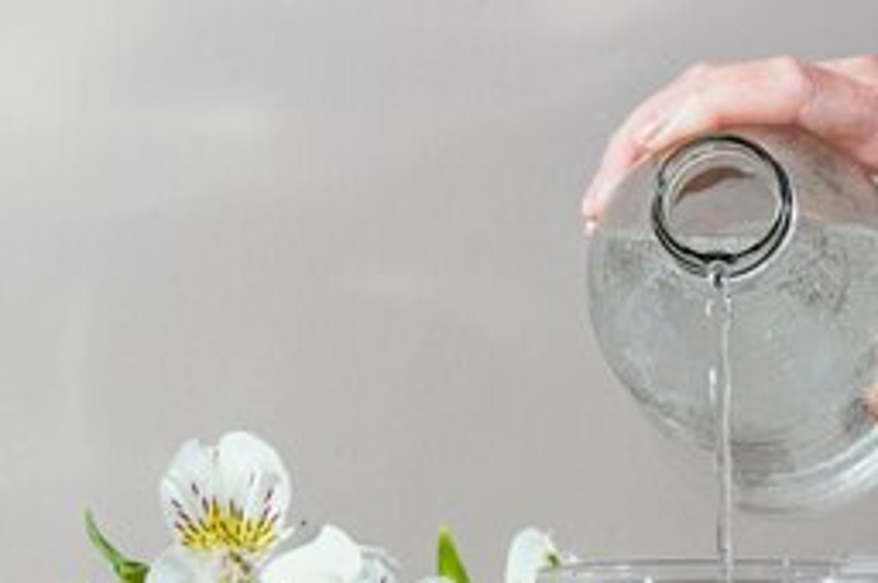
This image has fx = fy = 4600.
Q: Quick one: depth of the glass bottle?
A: 117.2 cm
